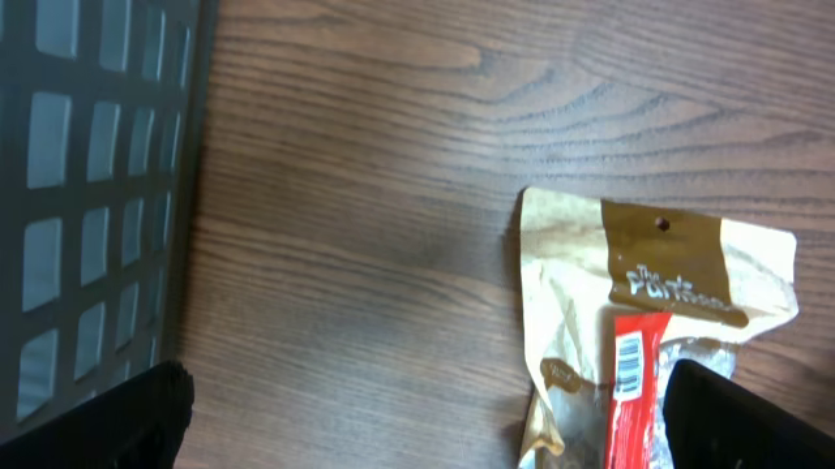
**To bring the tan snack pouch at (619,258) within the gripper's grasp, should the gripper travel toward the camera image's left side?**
No.

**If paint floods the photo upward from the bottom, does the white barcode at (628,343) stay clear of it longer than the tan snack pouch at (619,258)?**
No.

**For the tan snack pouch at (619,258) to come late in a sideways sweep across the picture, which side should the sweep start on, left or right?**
Left.

